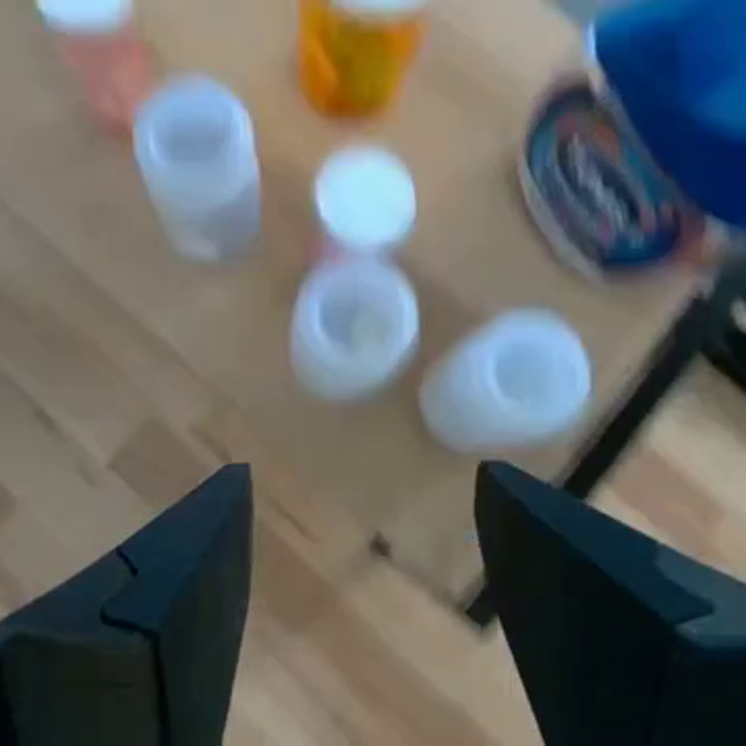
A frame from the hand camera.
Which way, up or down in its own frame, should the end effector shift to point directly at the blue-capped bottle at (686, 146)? up
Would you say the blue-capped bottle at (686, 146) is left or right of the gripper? right
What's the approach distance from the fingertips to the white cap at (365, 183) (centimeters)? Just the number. 8.5
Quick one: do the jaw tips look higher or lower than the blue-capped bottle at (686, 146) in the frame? lower
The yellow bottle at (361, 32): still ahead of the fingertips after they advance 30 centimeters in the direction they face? no
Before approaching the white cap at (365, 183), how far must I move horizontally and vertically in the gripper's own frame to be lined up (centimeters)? 0.4 right, 4.1 up
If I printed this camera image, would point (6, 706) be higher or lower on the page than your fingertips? lower
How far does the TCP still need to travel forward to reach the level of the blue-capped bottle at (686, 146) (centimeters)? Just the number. 7.5
